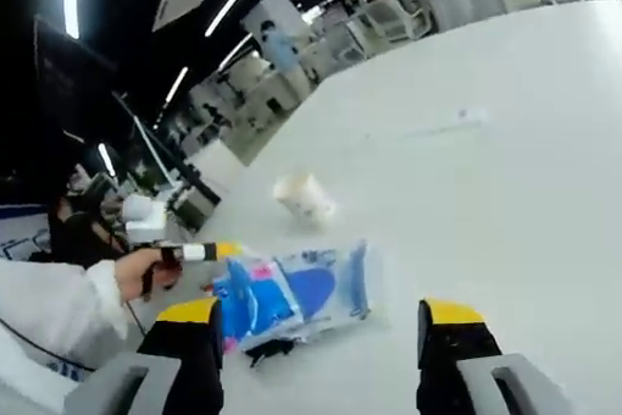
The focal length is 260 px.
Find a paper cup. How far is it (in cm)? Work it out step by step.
Location: (298, 193)
Opposite edges: (292, 212), (319, 184)
Size in the image = √((319 − 292)² + (212 − 184)²) = 39 px
Actual size ≈ 5.7 cm
Distance = focal length × actual size ÷ size in the image = 260 × 5.7 ÷ 39 = 38.0 cm
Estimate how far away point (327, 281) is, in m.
0.29
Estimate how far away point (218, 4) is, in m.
3.51
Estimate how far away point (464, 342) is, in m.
0.07
